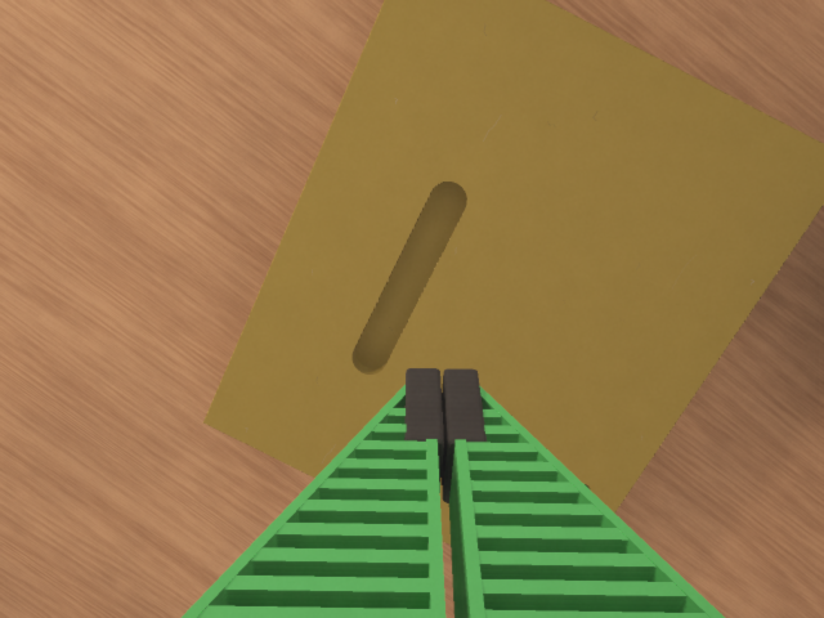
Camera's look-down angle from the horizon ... 76°
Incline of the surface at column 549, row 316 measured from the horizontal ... 0°
